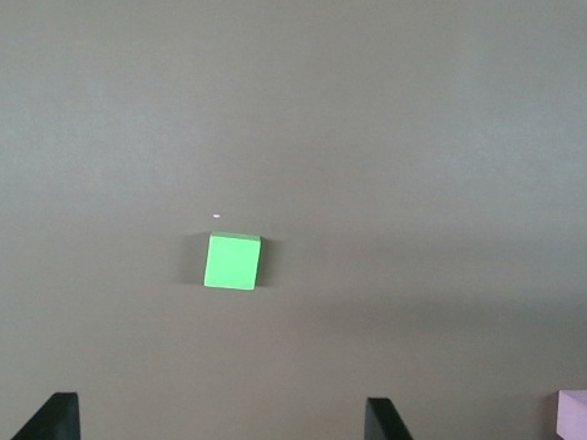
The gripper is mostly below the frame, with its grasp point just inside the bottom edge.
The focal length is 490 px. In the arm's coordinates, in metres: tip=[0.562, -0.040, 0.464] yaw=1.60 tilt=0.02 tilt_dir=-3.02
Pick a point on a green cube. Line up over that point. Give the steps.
Green cube: pixel (231, 260)
Where the gripper would land: (246, 268)
Offset right in the picture ≈ -0.017 m
Offset up in the picture ≈ 0.010 m
Picture right, in the arm's axes = (cos(yaw), sin(yaw)) = (cos(1.60), sin(1.60)) = (-0.029, 1.000)
Picture up, in the arm's axes = (-sin(yaw), cos(yaw)) = (-1.000, -0.029)
Move = offset right * picture right + offset up * picture up = -0.017 * (-0.029, 1.000) + 0.010 * (-1.000, -0.029) = (-0.010, -0.017) m
Goal = tip + move = (0.562, -0.040) + (-0.010, -0.017) = (0.552, -0.057) m
Length of the move = sqrt((-0.010)^2 + (-0.017)^2) = 0.01972 m
Lined up before moving (within 0.02 m)? 0.01972 < 0.02, so yes
